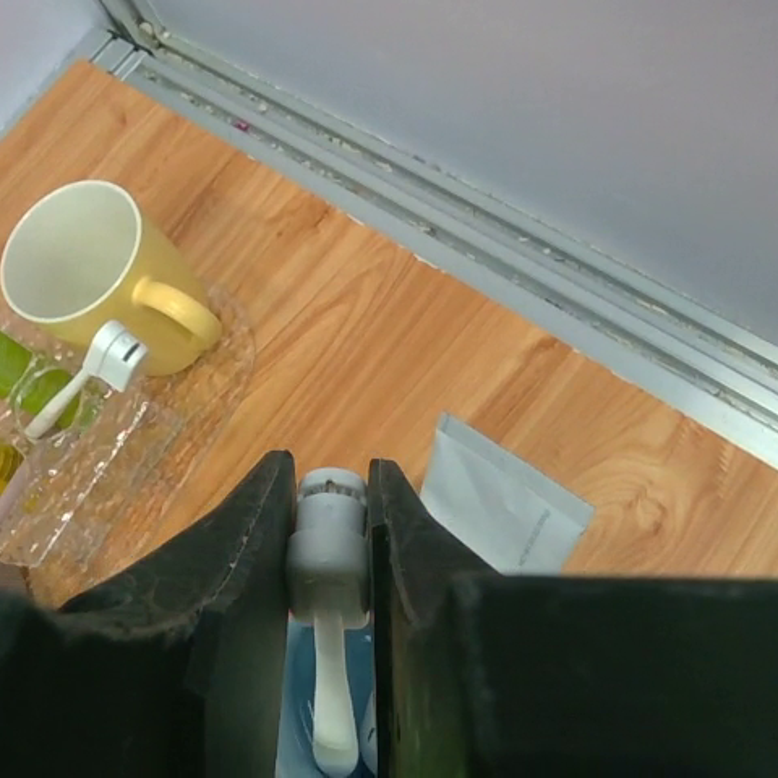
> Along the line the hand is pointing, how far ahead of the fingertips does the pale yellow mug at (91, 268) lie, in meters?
About 0.213 m, forward only.
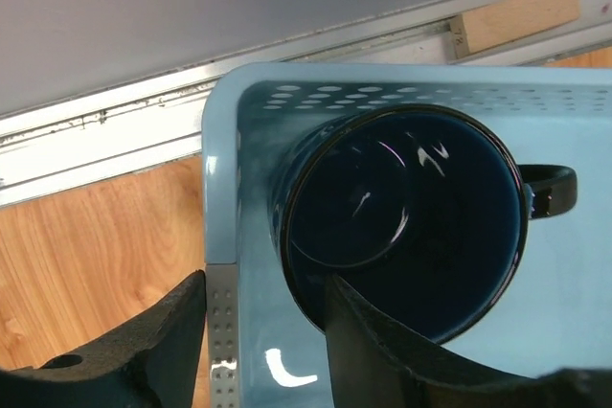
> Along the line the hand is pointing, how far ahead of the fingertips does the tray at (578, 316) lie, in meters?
About 0.041 m, forward only.
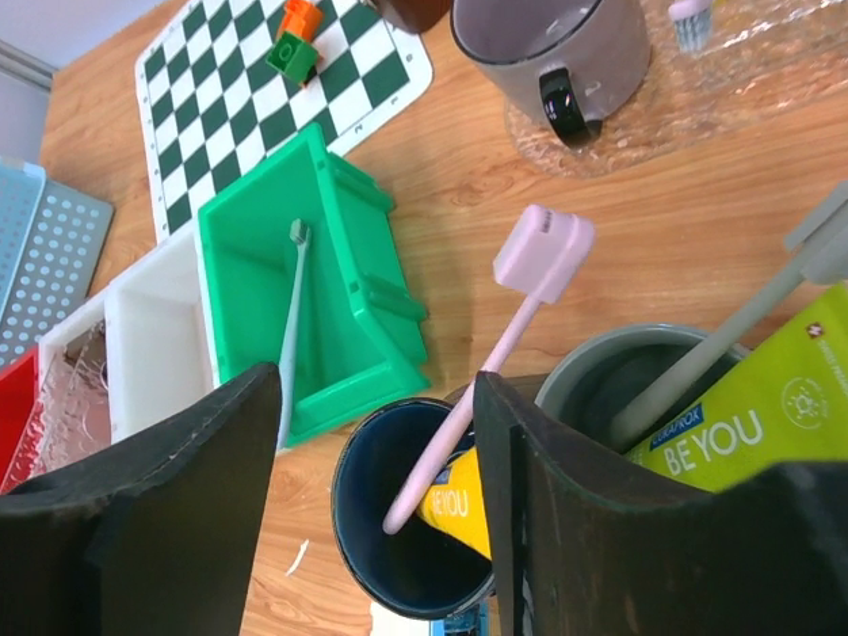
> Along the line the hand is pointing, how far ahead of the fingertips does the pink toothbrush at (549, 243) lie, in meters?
About 0.054 m, forward only.
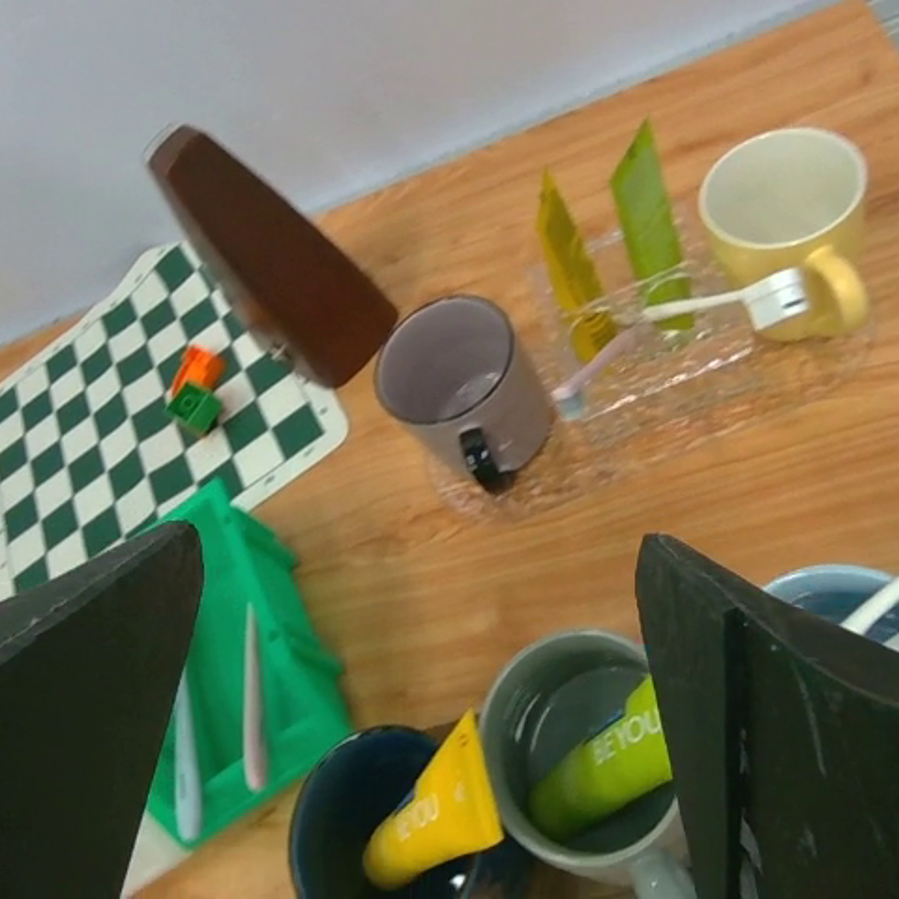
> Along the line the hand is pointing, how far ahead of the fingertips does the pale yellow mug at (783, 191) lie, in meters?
About 0.312 m, forward only.
